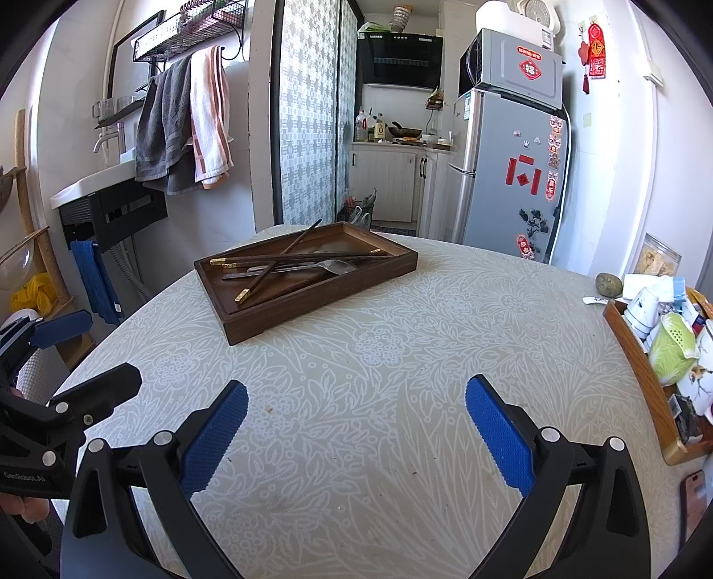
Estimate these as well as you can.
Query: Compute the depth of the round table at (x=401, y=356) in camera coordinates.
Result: approx. 9.8 in
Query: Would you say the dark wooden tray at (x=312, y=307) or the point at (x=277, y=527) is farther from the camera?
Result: the dark wooden tray at (x=312, y=307)
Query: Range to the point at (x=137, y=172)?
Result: approx. 22.1 in
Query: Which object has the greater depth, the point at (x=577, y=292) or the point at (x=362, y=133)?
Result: the point at (x=362, y=133)
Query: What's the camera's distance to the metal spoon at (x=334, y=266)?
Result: approx. 13.4 in
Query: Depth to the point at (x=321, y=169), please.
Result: approx. 56.5 in
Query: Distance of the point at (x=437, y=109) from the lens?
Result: approx. 75.1 in
